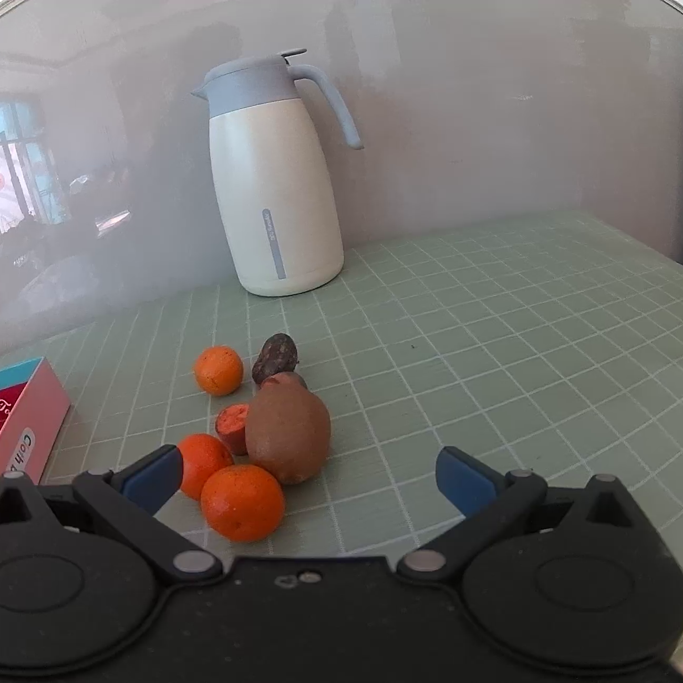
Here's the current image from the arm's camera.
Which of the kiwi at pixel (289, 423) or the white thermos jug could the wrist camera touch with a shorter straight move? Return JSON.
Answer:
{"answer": "the kiwi"}
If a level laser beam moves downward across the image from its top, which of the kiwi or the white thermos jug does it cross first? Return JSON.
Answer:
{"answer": "the white thermos jug"}
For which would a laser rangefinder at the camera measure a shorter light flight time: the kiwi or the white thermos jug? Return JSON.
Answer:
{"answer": "the kiwi"}
